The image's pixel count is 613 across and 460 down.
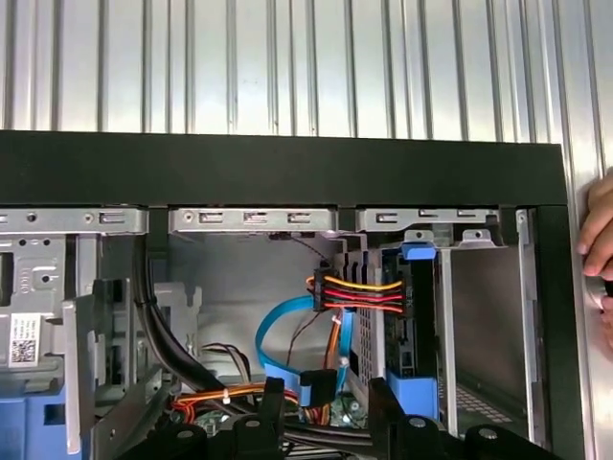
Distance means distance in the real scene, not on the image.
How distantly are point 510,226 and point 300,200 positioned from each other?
11.8cm

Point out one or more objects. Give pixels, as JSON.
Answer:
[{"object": "blue cable", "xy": [261, 333]}]

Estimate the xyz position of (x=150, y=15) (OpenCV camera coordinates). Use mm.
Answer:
(-152, -213, 366)

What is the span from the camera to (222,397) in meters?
0.24

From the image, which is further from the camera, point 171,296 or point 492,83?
point 492,83

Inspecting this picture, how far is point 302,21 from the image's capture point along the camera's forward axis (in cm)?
38.4

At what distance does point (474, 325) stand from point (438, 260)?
0.11 m

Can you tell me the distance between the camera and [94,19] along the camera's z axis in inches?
14.12

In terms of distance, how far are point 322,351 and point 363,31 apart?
328 millimetres

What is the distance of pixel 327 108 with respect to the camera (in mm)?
382

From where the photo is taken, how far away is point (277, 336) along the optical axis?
35.6cm

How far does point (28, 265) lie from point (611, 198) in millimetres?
496

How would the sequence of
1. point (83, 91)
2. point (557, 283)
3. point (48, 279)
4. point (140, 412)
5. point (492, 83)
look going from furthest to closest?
point (492, 83) > point (83, 91) > point (140, 412) > point (557, 283) > point (48, 279)

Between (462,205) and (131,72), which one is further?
(131,72)

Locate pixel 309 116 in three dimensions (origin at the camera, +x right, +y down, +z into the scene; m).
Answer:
(0.003, -0.118, 0.379)

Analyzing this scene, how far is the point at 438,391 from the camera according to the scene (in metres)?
0.21

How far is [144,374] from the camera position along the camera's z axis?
0.27 metres

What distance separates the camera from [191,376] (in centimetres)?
24.1
